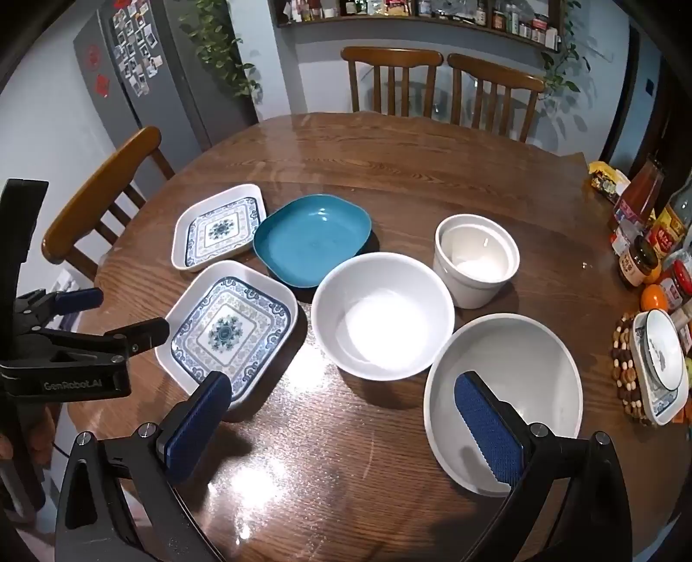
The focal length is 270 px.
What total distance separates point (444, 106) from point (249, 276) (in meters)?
1.277

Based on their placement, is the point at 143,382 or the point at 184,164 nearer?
the point at 143,382

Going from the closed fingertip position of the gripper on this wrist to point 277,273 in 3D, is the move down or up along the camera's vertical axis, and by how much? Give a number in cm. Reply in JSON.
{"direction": "up", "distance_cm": 5.9}

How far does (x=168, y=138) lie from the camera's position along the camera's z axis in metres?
0.968

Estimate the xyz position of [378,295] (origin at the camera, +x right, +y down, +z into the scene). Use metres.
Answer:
(0.034, 0.000, 0.257)

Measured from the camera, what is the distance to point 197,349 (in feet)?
0.810

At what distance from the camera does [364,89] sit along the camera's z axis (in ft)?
3.325

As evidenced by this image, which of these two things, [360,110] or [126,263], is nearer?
[126,263]

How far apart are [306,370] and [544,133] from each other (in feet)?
5.147

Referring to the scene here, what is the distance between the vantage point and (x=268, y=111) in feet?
3.908

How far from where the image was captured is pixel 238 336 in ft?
0.822

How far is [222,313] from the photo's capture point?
266mm

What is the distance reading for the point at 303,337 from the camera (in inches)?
9.90

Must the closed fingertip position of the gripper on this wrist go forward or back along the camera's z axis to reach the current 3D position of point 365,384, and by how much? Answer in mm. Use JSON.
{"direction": "forward", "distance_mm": 91}

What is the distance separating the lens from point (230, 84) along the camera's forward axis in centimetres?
95.4

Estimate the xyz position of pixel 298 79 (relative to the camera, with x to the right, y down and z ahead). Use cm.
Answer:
(-24.6, -118.4, 109.6)

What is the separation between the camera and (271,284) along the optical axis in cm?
27.0

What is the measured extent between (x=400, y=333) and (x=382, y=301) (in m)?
0.038

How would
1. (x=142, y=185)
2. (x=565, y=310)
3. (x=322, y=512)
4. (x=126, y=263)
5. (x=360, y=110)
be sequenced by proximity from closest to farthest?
1. (x=322, y=512)
2. (x=565, y=310)
3. (x=126, y=263)
4. (x=360, y=110)
5. (x=142, y=185)

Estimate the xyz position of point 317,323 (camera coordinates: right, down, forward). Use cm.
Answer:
(-2.0, 2.2, 20.5)

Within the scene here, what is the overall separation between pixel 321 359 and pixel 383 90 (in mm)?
1228

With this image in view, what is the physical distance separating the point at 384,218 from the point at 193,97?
3.923ft

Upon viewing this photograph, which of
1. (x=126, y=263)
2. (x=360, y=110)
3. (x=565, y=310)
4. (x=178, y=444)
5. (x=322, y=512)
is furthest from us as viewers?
(x=360, y=110)

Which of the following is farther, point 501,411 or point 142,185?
point 142,185

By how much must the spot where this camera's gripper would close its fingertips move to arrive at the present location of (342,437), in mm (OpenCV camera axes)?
(-2, 80, 68)

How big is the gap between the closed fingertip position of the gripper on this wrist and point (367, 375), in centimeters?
6.0

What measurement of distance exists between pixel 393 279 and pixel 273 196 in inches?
9.72
